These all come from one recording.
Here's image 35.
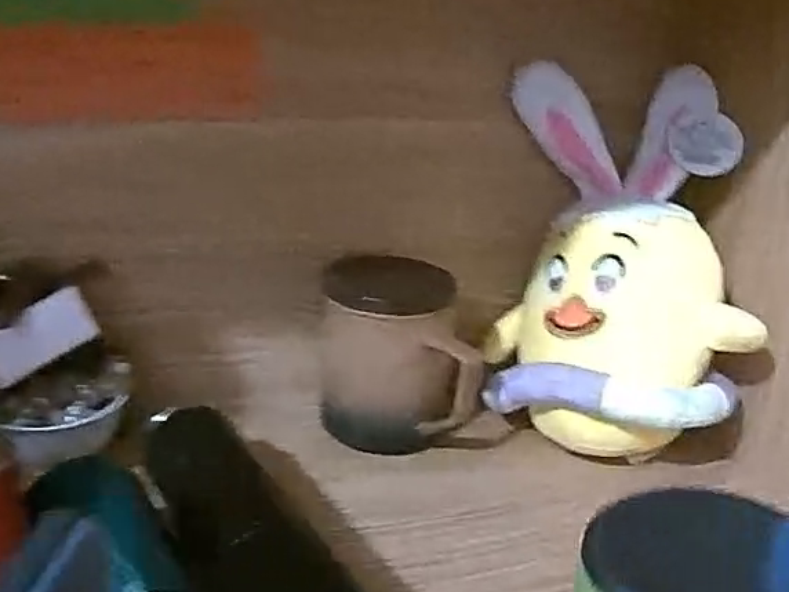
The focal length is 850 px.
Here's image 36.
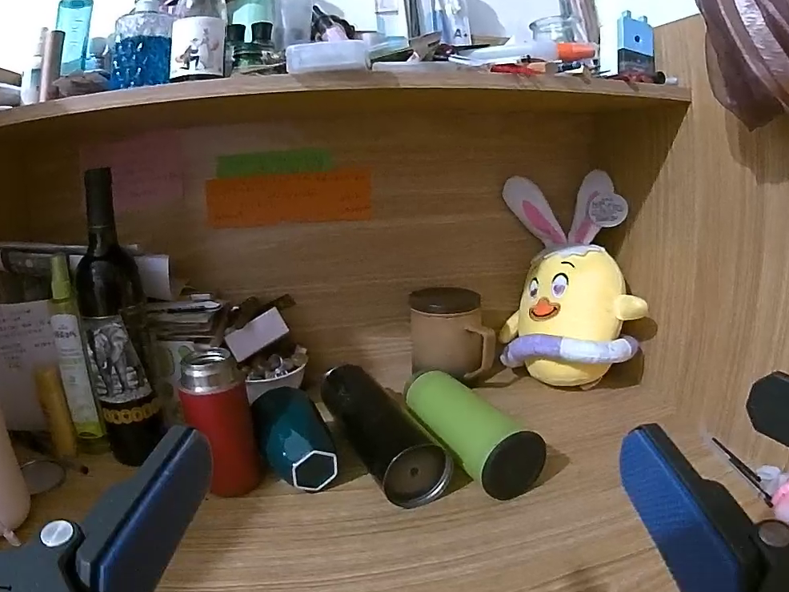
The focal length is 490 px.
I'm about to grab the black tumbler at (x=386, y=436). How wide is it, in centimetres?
5.7 cm.

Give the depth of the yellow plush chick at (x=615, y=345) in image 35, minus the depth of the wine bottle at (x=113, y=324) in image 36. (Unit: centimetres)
14.4 cm.

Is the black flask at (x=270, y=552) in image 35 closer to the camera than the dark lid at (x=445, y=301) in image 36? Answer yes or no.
Yes.

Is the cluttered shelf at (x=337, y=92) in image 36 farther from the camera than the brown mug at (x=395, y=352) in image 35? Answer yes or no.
No.

